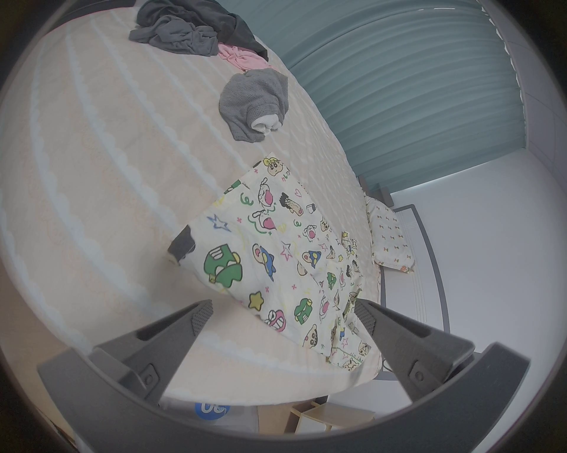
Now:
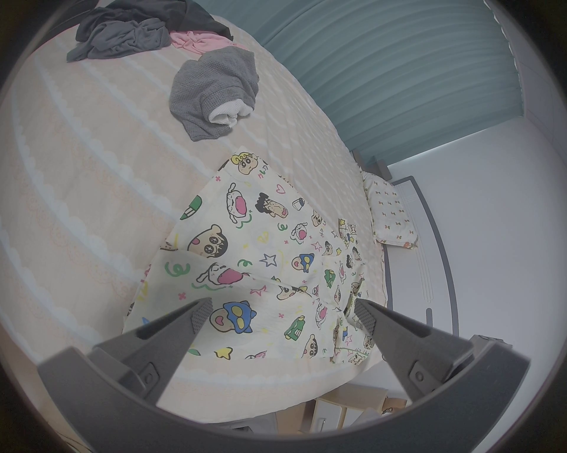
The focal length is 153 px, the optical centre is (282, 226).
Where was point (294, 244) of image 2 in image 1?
[305, 240]
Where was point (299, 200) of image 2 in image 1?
[311, 205]
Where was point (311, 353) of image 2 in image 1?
[311, 342]
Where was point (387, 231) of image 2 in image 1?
[385, 253]
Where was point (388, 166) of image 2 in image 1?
[391, 194]
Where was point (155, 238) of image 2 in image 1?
[200, 204]
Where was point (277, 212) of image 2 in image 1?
[295, 210]
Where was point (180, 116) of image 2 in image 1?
[228, 117]
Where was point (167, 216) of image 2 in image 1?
[212, 190]
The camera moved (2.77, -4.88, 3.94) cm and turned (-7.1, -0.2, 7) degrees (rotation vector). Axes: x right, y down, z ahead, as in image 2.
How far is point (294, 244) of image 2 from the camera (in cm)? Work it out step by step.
Match in image 1: (305, 240)
Lens distortion: small
Without the rotation = (305, 240) rotated by (7.1, 0.2, -7) degrees = (306, 218)
Parallax in y = 218 − 244 = -26 px
Pixels from centre = 218 − 226 = -8 px
Depth = (focal length × move down − pixels from centre × move ahead) / parallax = (153 × (-4.88) − (-8) × 3.94) / (-26) = (-746.64 − (-31.52)) / (-26) = -715.12 / (-26) = 27.5 cm
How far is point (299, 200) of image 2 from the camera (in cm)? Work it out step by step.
Match in image 1: (311, 205)
Lens distortion: small
Without the rotation = (311, 205) rotated by (7.1, 0.2, -7) degrees = (308, 182)
Parallax in y = 182 − 200 = -18 px
Pixels from centre = 182 − 226 = -44 px
Depth = (focal length × move down − pixels from centre × move ahead) / parallax = (153 × (-4.88) − (-44) × 3.94) / (-18) = (-746.64 − (-173.36)) / (-18) = -573.28 / (-18) = 31.8 cm
